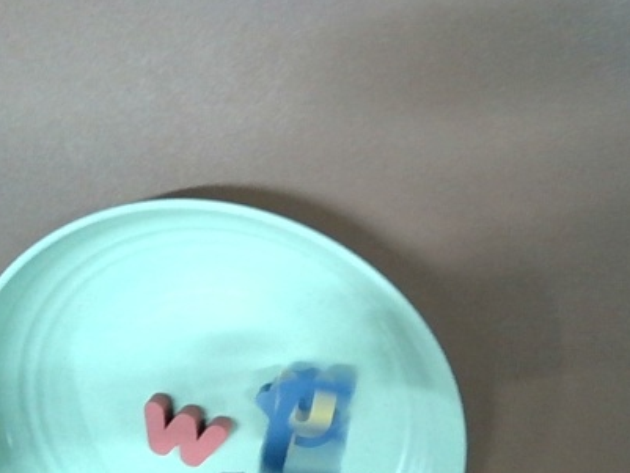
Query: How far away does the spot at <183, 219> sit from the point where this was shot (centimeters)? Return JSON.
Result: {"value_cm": 22.0}
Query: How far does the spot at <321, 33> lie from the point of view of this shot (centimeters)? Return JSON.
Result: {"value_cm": 21.5}
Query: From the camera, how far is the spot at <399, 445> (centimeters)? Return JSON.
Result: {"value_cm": 23.8}
